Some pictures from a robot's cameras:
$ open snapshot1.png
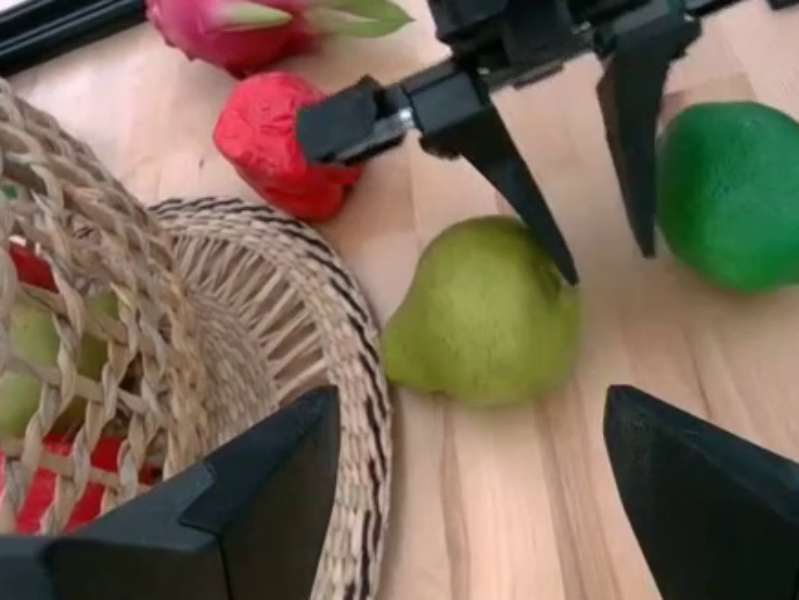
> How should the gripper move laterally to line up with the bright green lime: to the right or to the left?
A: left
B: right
B: right
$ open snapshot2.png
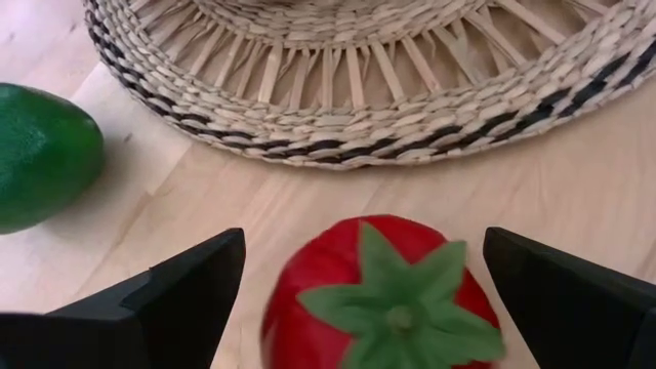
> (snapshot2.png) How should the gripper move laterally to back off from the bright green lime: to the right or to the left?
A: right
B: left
A: right
